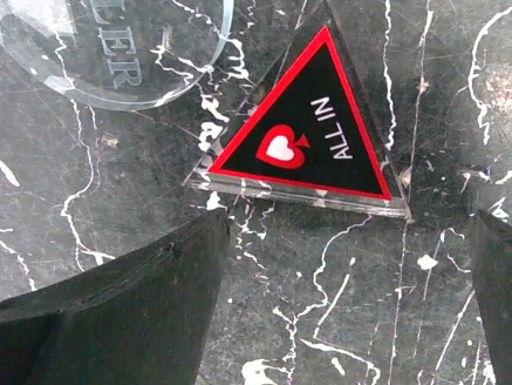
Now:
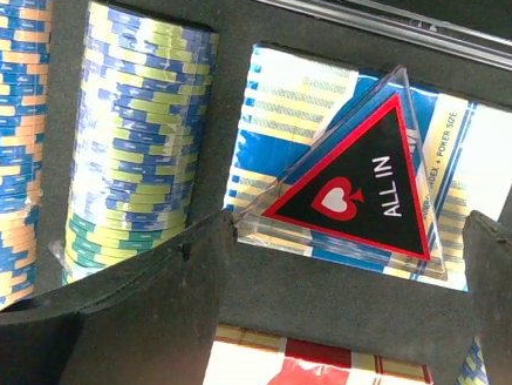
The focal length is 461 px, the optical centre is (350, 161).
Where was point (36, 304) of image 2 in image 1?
on the gripper
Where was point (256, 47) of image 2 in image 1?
out of view
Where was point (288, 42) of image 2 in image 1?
out of view
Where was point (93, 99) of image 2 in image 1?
out of view
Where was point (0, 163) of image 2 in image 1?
out of view
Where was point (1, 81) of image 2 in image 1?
out of view
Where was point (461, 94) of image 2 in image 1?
out of view
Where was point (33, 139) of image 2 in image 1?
out of view
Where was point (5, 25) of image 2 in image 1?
out of view
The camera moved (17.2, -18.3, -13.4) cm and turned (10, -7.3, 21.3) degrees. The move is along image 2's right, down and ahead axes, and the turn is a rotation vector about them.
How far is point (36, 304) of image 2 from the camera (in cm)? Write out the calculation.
Same point in image 1: it moves with the camera, so can't triangulate
Depth by eye: about 7.6 cm
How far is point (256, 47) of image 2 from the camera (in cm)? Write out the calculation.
Same point in image 1: out of view, so can't triangulate
Depth by eye: about 13.6 cm
